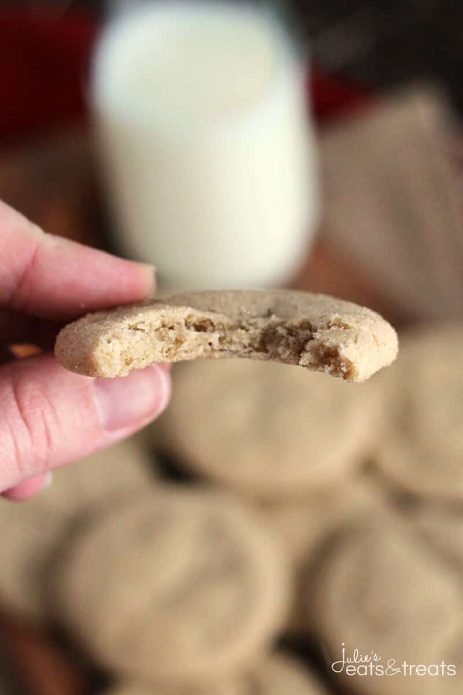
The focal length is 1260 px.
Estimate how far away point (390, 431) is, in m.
0.385
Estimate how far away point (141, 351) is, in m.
0.252
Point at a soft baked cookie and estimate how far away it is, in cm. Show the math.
Position in the image: (232, 334)
Edge pixels: (58, 337), (393, 331)
Span in the image = √((393 - 58)² + (337 - 331)²) = 335 px
True span ≈ 6.8 cm
Distance = focal length · true span / span in the image = 1260 · 6.8 / 335 = 25.6 cm
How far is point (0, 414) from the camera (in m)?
0.265
